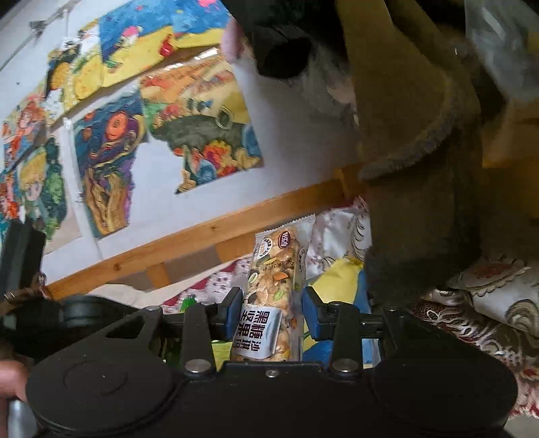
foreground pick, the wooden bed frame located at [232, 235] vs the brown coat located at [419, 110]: the brown coat
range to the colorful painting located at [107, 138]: 0.561 meters
